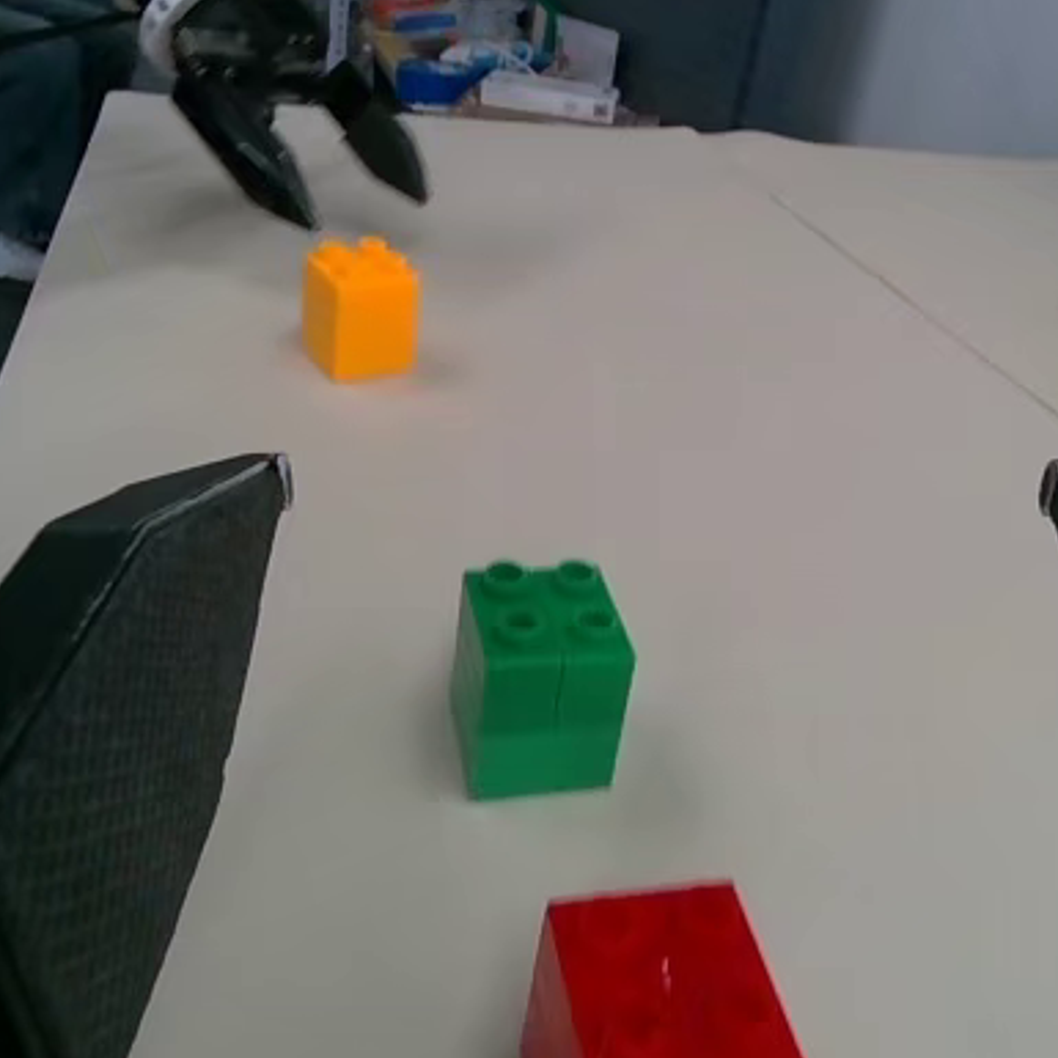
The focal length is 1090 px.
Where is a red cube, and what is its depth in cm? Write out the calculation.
Position in the image: (655, 987)
Opposite edges: (534, 974), (770, 974)
Size in pixels = 770 − 534 = 236 px
Real size ≈ 3.5 cm
Depth = focal length × real size ÷ size in pixels = 1090 × 3.5 ÷ 236 = 16.2 cm
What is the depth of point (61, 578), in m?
0.068
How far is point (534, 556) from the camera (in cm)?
29.7
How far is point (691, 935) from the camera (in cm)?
16.1
